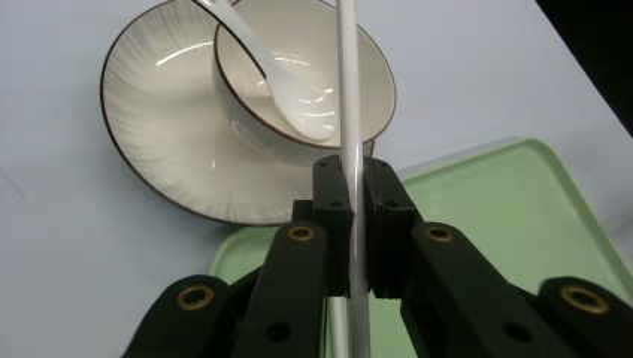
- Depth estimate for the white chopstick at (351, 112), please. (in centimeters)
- It's roughly 10.1 centimetres from the lens.
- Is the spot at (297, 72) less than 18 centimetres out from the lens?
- No
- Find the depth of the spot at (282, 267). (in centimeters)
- 6.3 centimetres or so.
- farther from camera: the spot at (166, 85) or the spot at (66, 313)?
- The spot at (166, 85) is the more distant one.
